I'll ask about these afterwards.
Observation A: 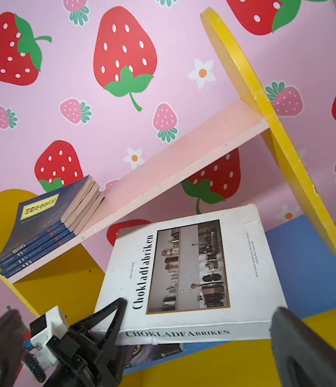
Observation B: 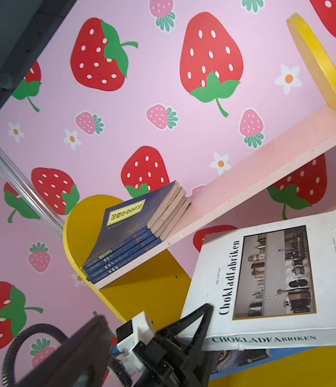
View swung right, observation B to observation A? yes
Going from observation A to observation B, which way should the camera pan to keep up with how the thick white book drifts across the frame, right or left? right
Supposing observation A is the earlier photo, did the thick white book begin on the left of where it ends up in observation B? yes
